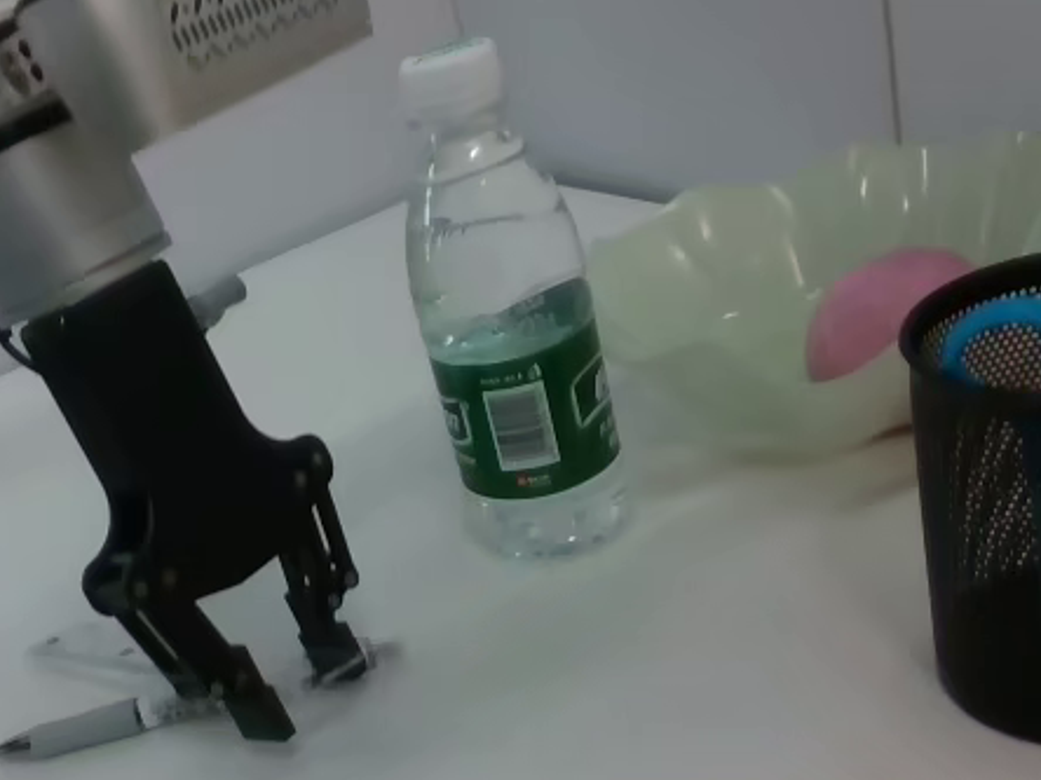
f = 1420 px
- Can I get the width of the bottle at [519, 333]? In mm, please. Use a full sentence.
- The span of the bottle at [519, 333] from edge to edge is 58 millimetres.
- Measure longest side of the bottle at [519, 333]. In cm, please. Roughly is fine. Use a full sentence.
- The true length of the bottle at [519, 333], not its pixel size, is 18 centimetres.
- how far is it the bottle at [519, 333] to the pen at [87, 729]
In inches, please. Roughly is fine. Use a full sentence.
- The pen at [87, 729] lies at a distance from the bottle at [519, 333] of about 8 inches.
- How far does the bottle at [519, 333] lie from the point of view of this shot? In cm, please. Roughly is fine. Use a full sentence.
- The range from the camera to the bottle at [519, 333] is 47 centimetres.
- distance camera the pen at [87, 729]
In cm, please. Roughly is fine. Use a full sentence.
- The estimated depth of the pen at [87, 729] from the camera is 49 centimetres.
